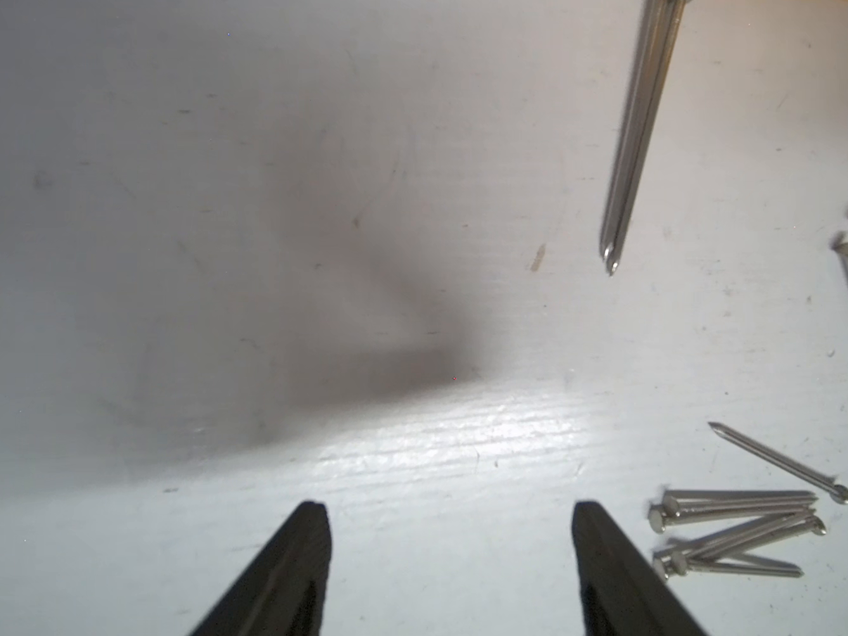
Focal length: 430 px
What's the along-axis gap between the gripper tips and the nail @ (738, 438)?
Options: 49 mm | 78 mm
49 mm
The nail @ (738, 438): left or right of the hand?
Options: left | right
right
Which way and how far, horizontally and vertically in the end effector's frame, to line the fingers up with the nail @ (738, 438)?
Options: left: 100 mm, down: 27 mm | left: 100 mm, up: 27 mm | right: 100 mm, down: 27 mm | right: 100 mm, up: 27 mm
right: 100 mm, down: 27 mm
